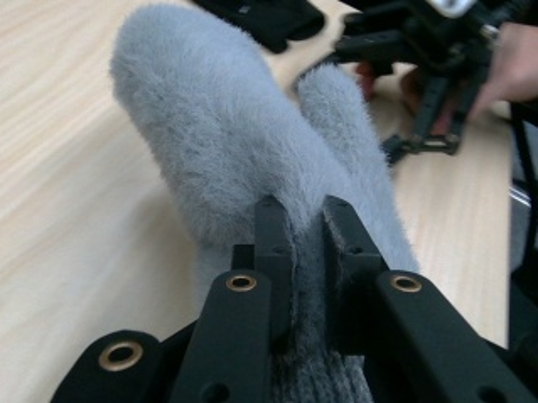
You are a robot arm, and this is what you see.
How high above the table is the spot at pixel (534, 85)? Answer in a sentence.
Its height is 6.4 cm.
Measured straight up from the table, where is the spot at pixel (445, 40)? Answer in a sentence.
Its height is 8.6 cm.
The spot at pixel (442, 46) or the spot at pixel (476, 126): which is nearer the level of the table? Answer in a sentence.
It's the spot at pixel (476, 126).
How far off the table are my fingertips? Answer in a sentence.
I'd estimate 10.1 cm.
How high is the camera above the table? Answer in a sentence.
It's 19.5 cm up.
